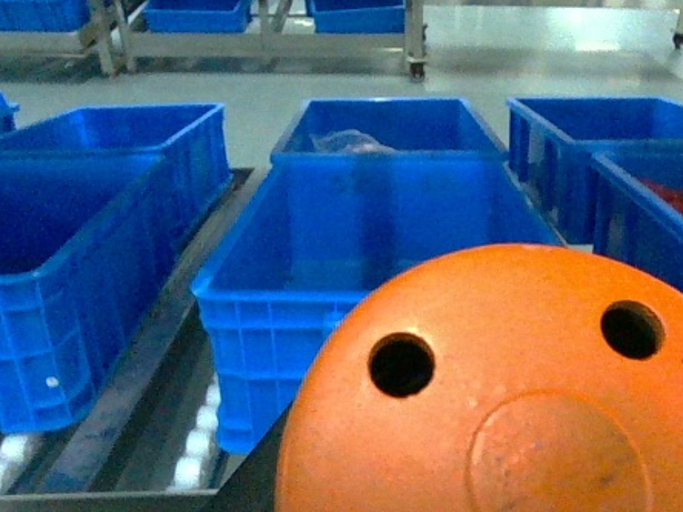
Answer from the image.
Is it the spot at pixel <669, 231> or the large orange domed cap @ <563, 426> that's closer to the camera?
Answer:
The large orange domed cap @ <563, 426>
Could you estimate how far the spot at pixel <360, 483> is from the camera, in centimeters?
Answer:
~7.1 centimeters
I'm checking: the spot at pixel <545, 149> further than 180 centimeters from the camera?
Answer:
Nope
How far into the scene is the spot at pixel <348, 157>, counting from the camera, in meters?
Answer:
~0.888 meters
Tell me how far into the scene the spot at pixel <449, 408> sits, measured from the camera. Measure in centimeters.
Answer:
~7.3 centimeters
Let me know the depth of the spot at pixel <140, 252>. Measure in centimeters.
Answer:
~82.0 centimeters
